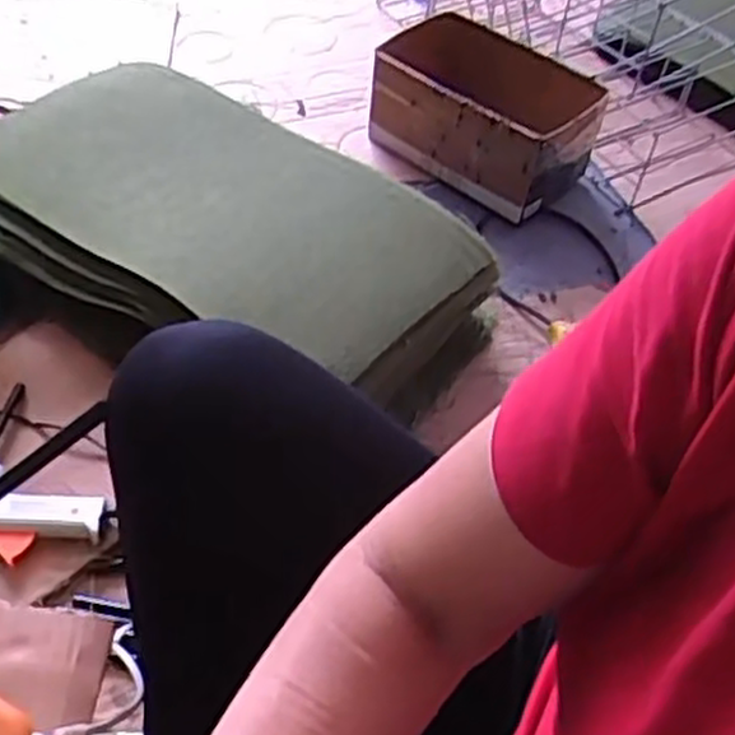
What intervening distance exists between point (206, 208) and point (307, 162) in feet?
0.483

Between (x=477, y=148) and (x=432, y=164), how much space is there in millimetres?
83

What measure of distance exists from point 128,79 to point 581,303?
2.160 feet

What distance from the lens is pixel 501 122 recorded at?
1245 millimetres

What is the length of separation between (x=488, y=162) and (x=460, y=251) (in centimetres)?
26.3

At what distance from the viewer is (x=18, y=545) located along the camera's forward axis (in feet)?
2.941

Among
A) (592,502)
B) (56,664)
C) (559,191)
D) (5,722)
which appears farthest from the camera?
(559,191)

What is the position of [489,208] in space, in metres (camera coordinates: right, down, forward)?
(0.168, -0.219, 1.317)

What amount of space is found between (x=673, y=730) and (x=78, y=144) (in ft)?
3.242

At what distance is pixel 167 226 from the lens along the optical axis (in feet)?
3.357

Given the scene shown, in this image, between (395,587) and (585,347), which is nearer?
(585,347)

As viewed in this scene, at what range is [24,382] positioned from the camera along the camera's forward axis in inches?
40.04

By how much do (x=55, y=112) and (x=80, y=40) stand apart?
0.359 metres

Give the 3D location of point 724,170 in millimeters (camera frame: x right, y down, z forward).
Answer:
(531, -294, 1435)

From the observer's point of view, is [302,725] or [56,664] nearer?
[302,725]

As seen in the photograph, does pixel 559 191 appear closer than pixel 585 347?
No

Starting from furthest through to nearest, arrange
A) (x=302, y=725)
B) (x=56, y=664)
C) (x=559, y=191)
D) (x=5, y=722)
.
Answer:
(x=559, y=191) → (x=56, y=664) → (x=5, y=722) → (x=302, y=725)

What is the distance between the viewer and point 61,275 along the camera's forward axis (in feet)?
3.366

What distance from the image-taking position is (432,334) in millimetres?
1045

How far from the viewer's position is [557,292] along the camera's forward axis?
4.049 ft

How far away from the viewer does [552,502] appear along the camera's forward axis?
34.5cm

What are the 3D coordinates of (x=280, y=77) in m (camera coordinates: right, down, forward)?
(-0.137, -0.458, 1.508)

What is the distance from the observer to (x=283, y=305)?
968mm
